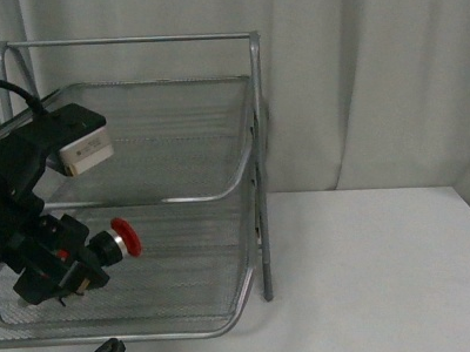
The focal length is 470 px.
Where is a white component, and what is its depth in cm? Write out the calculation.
Location: (89, 150)
Endpoints: (63, 165), (110, 139)
Size in pixels = sqrt((110 - 63)^2 + (165 - 139)^2) = 54 px
Real size: about 3.5 cm
Distance from the camera = focal length * real size / size in pixels = 470 * 3.5 / 54 = 30.5 cm
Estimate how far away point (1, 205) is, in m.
0.28
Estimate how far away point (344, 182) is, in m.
0.76
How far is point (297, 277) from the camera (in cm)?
57.2
